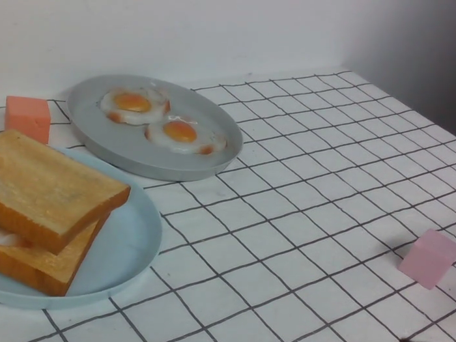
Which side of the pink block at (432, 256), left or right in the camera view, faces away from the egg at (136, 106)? right
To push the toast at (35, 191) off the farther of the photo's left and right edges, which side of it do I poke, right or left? left
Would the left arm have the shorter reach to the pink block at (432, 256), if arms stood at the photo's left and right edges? no
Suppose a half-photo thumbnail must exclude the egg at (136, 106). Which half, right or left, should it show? right
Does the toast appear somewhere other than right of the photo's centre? yes
